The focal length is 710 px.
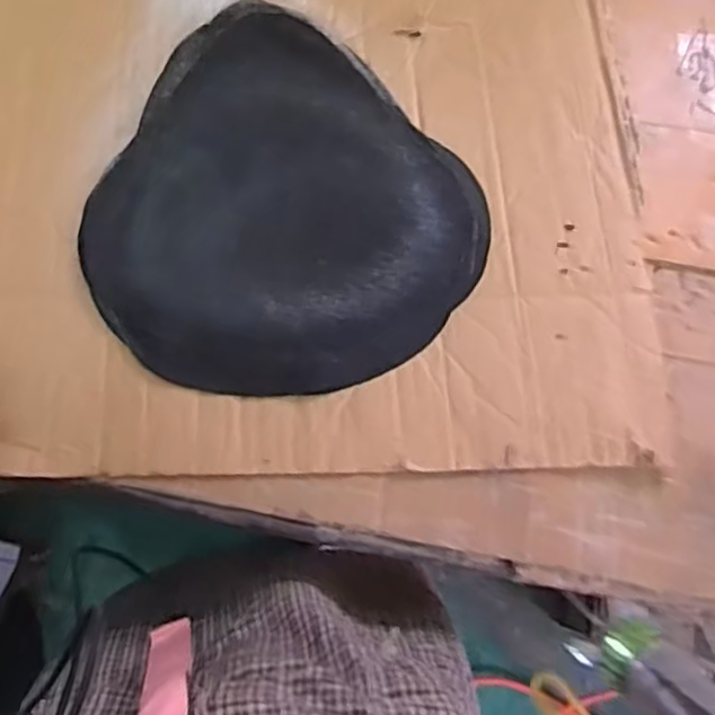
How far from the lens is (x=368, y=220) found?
66.5 cm

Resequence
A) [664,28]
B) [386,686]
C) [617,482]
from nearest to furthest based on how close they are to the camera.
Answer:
[386,686]
[617,482]
[664,28]

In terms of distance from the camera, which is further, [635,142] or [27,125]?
[635,142]

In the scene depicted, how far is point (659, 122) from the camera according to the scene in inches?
29.85

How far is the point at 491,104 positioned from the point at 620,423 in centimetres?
33.6

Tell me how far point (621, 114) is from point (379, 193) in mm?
284

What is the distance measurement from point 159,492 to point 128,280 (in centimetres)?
18.7

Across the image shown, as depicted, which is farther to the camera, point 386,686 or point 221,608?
point 221,608

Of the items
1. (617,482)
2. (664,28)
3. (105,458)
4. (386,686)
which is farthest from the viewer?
(664,28)

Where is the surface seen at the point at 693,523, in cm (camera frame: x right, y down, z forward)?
(29.0, 13.4, 70.6)

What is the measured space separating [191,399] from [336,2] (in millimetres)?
464

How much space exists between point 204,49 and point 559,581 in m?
0.586

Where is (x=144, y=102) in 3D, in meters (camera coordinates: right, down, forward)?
(-0.220, -0.264, 0.676)

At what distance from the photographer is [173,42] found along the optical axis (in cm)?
69.6

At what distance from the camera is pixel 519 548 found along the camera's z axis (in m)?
0.672

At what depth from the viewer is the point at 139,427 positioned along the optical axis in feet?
2.062

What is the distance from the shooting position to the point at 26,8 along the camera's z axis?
2.206 feet

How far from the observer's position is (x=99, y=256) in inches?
25.02

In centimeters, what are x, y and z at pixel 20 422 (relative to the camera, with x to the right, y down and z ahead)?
(-29.3, 5.2, 61.0)

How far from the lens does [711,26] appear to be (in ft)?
2.668

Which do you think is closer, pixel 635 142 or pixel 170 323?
pixel 170 323

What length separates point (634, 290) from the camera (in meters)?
0.715

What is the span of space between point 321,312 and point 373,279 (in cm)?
5.8
